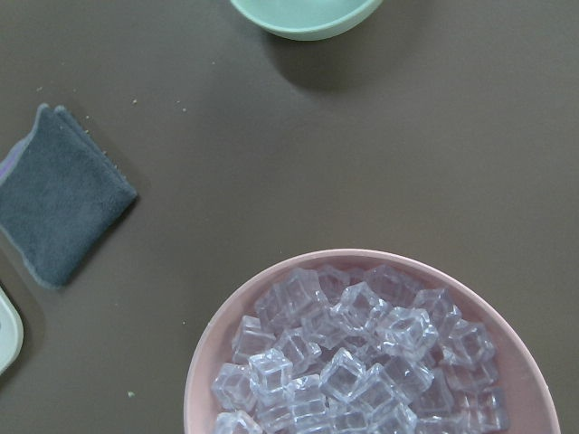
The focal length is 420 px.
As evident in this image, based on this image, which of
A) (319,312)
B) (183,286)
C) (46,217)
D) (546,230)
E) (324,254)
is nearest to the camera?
(324,254)

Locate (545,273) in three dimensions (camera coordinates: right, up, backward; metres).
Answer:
(0.176, -0.040, -0.288)

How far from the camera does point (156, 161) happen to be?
0.37 m

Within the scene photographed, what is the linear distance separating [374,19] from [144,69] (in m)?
0.20

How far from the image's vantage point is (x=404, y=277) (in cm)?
23.9

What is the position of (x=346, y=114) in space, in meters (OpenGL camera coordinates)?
(0.044, 0.079, -0.325)

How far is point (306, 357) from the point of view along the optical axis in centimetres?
26.2

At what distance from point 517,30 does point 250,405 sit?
0.32 m

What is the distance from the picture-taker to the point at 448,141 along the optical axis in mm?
306

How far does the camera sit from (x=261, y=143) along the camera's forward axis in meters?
0.34

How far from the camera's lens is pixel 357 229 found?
32.2 cm

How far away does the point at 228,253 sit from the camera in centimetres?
34.9

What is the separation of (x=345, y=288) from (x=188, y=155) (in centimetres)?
19.0

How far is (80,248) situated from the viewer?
0.37 metres

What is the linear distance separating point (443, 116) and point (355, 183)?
3.18 inches

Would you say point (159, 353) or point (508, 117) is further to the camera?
point (159, 353)

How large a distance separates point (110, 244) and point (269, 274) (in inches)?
8.13

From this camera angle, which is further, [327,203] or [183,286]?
[183,286]

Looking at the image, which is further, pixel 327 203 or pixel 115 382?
pixel 115 382

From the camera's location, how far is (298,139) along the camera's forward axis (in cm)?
33.5

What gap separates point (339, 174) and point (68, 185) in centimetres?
24.5

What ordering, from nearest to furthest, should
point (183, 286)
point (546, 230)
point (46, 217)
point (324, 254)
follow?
point (324, 254), point (546, 230), point (183, 286), point (46, 217)

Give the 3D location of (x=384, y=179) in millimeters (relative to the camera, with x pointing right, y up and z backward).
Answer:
(72, 28, -317)
